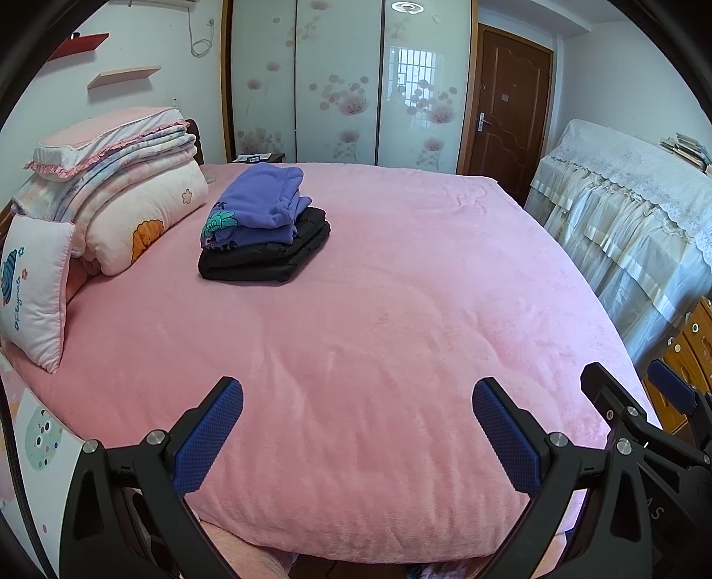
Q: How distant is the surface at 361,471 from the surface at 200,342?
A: Close to 32.4 centimeters.
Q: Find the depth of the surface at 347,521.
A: 21.5 centimeters from the camera.
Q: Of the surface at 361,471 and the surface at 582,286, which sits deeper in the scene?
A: The surface at 582,286 is more distant.
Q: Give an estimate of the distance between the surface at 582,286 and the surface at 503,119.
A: approx 229.8 centimeters
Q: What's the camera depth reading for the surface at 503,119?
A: Its depth is about 191.2 centimeters.
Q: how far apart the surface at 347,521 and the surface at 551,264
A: The distance is about 82.6 centimeters.
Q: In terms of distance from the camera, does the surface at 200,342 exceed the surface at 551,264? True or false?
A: False
